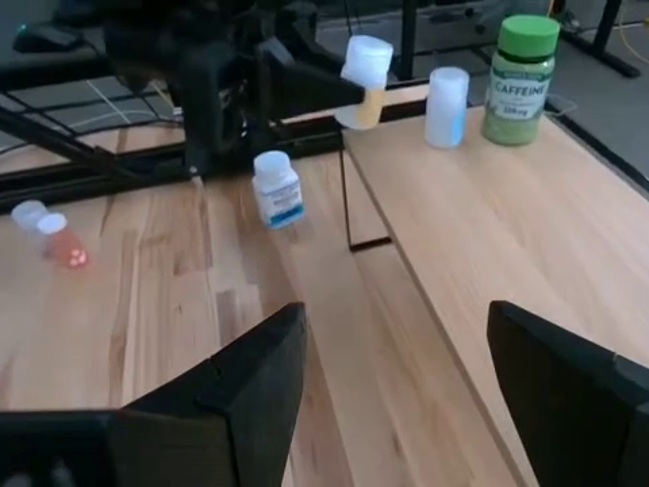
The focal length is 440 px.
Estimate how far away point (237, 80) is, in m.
0.284
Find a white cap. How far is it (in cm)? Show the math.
Location: (449, 79)
Opposite edges: (430, 81), (466, 88)
Apparent size = sqrt((466 - 430)^2 + (88 - 81)^2) = 37 px
Physical size ≈ 2.9 cm
Depth = focal length * physical size / apparent size = 440 * 2.9 / 37 = 34.5 cm
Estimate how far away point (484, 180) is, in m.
0.348
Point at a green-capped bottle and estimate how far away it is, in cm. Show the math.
Location: (523, 61)
Opposite edges: (491, 75), (548, 84)
Apparent size = sqrt((548 - 491)^2 + (84 - 75)^2) = 58 px
Physical size ≈ 4.5 cm
Depth = focal length * physical size / apparent size = 440 * 4.5 / 58 = 34.1 cm
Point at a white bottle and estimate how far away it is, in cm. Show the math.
Location: (275, 181)
Opposite edges: (268, 151), (286, 225)
Apparent size = sqrt((286 - 268)^2 + (225 - 151)^2) = 76 px
Physical size ≈ 8.9 cm
Depth = focal length * physical size / apparent size = 440 * 8.9 / 76 = 51.5 cm
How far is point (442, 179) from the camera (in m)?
0.349
